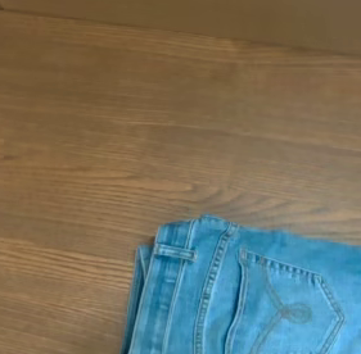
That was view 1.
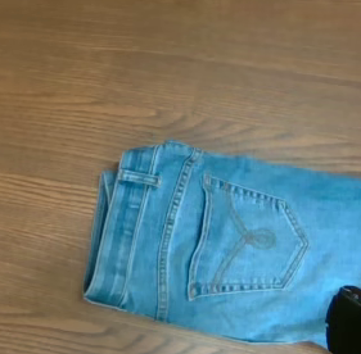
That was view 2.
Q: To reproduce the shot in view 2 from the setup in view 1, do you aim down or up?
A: Down
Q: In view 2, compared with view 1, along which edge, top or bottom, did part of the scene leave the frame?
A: Top
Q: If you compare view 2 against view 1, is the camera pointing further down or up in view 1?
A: Up
